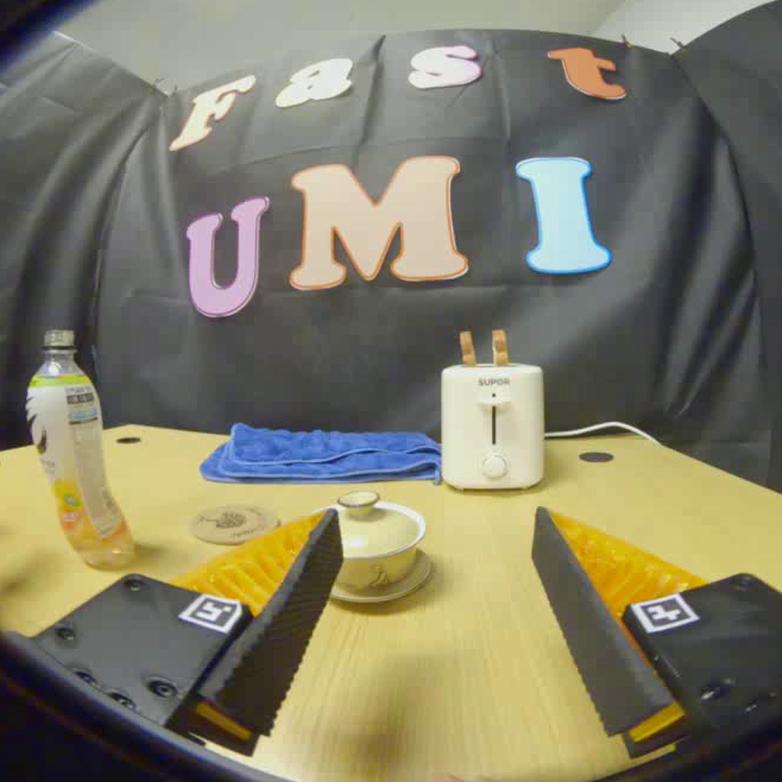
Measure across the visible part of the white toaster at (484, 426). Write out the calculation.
True size ≈ 13.0 cm
Edges: (441, 426), (543, 426)
Apparent size = 543 - 441 = 102 px
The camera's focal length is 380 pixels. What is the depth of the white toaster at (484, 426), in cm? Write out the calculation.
Distance from the camera = focal length * true size / apparent size = 380 * 13.0 / 102 = 48.4 cm
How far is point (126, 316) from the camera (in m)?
0.738
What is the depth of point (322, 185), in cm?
73.1
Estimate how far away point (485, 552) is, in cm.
30.0
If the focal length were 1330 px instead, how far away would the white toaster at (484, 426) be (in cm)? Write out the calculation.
Distance from the camera = focal length * true size / apparent size = 1330 * 13.0 / 102 = 169.5 cm
